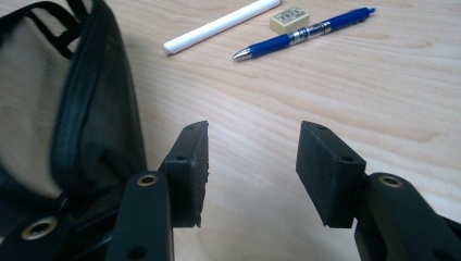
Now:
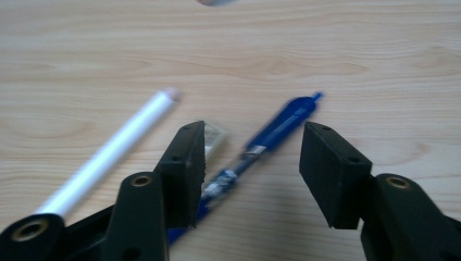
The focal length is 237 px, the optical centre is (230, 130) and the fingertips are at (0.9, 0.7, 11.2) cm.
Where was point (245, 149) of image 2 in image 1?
[319, 22]
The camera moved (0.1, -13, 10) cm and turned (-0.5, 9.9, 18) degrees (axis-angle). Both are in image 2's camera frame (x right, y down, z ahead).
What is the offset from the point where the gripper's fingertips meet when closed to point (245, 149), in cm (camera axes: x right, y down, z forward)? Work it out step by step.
In image 1: (319, 22)
Lens distortion: small
Without the rotation = (319, 22) rotated by (0.5, -9.9, -18) degrees = (240, 8)
Shift in y = 8 − 149 = -141 px
Pixels from centre = 8 − 130 = -122 px
Depth = (focal length × move down − pixels from centre × move ahead) ÷ shift = (237 × (-13) − (-122) × 10) ÷ (-141) = (-3081 − (-1220)) ÷ (-141) = -1861 ÷ (-141) = 13.2 cm
Right of the camera = (x − centre x) × depth ÷ focal length = (245 − 230) × 13.2 ÷ 237 = 0.8 cm
Down from the camera = (y − centre y) × depth ÷ focal length = (149 − 130) × 13.2 ÷ 237 = 1.1 cm
From the fingertips = (right, down, depth) − fingertips = (0.8, 1.1, 13.2) − (0.9, 0.7, 11.2) = (-0.1, 0.4, 2.0) cm
Would the fingertips close on that exact spot? no
